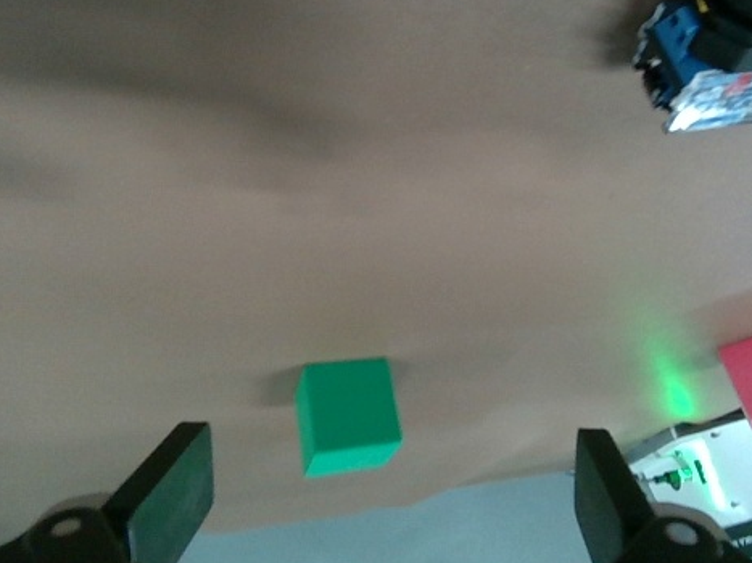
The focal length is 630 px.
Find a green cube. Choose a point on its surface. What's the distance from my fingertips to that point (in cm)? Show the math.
Where the fingertips would meet: at (394, 463), depth: about 16.4 cm
Green cube: at (348, 414), depth: about 33.9 cm
Ahead = object depth - fingertip depth = 33.9 - 16.4 = 17.5 cm
Right of the fingertips: about -3.6 cm
Down from the fingertips: about 3.9 cm
Distance = sqrt(ahead^2 + right^2 + down^2) = sqrt(17.5^2 + (-3.6)^2 + 3.9^2) = 18.3 cm
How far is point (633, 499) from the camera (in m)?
0.117
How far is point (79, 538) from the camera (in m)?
0.101
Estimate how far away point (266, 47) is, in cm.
16.3
